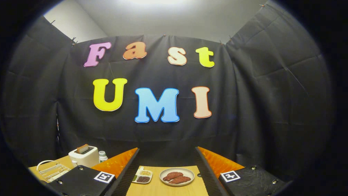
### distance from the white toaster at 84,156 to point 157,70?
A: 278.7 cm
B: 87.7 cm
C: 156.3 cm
B

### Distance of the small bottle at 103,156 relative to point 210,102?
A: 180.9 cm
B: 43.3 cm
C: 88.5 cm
C

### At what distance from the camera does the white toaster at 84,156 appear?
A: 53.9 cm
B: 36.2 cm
B

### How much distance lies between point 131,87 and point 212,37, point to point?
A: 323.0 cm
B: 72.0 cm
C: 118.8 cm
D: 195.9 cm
D

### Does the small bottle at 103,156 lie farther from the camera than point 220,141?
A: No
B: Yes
A

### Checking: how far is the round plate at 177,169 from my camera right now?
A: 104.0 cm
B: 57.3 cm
B

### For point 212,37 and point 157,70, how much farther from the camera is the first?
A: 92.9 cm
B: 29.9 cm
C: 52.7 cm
A

